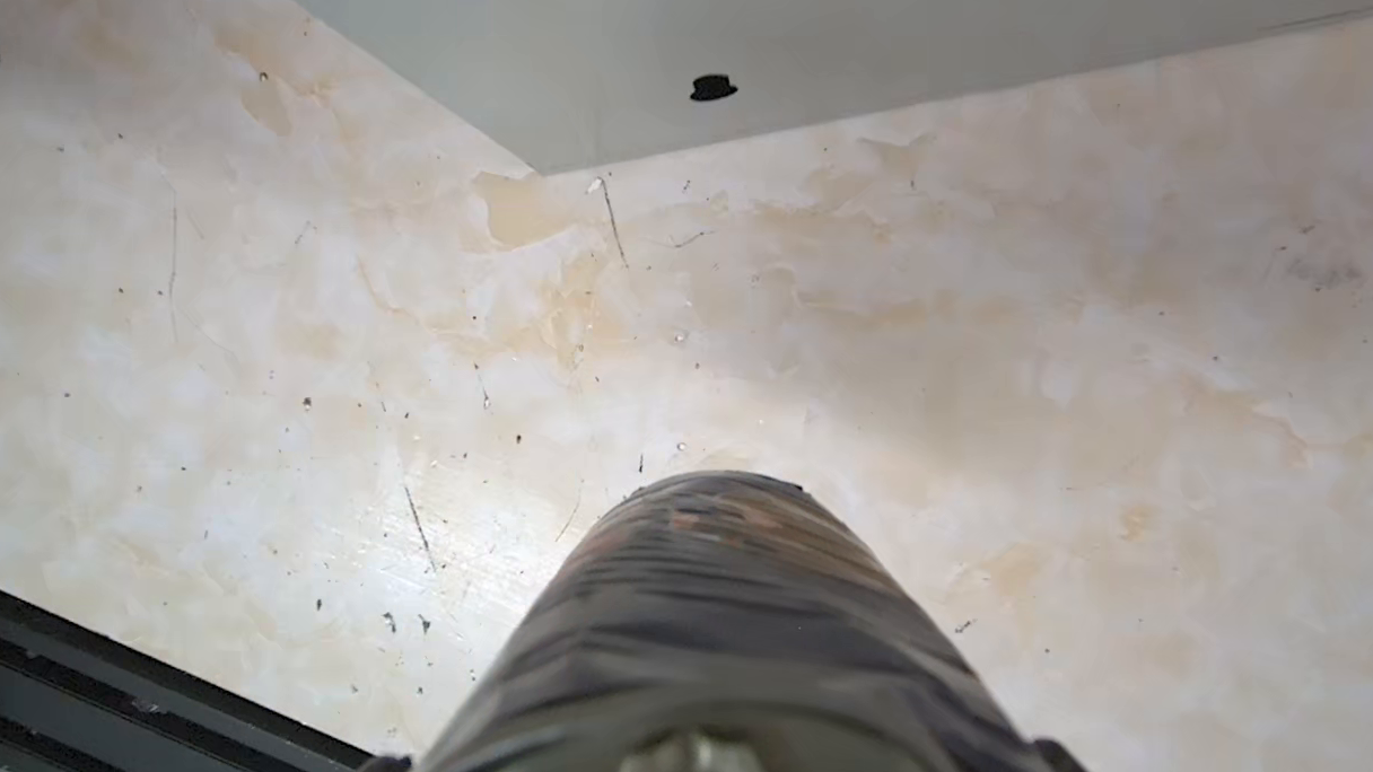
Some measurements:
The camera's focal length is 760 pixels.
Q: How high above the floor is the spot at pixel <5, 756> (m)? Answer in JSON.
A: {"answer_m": 0.000}
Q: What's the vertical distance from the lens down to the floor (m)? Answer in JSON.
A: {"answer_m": 0.294}
